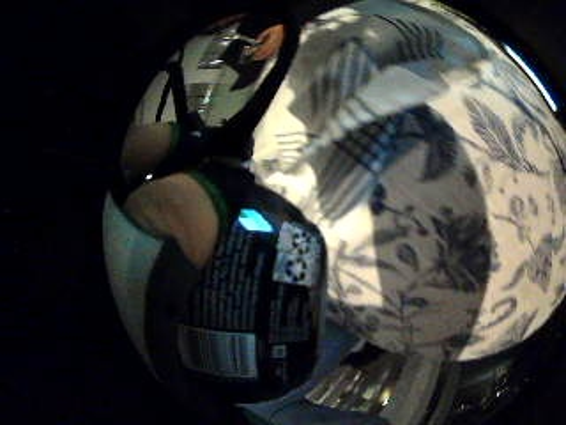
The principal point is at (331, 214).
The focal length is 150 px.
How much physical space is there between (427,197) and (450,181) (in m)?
0.026

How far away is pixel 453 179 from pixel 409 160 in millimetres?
44

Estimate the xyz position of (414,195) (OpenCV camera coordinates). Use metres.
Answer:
(0.075, -0.017, 0.117)

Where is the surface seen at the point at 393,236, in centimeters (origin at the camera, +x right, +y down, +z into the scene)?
(6.2, 2.2, 13.7)

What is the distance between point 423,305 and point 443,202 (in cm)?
11.5

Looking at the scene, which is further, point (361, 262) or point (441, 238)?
point (361, 262)

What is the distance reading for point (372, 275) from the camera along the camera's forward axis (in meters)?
0.162

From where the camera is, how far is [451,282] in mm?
100

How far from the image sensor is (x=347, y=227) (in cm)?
17.3

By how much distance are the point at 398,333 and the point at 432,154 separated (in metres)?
0.227

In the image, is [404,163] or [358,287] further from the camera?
[358,287]

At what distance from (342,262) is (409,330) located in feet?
0.453

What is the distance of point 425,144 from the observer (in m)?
0.100

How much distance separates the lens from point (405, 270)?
13.3 centimetres

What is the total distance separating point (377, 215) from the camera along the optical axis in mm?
145

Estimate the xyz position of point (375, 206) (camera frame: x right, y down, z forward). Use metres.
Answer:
(0.045, -0.008, 0.145)

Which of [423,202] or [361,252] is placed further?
[361,252]

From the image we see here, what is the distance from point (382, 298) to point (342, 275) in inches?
2.55

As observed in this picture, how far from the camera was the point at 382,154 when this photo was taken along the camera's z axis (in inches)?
4.86

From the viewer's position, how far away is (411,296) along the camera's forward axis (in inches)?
5.16

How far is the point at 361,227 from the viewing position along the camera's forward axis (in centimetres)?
16.1
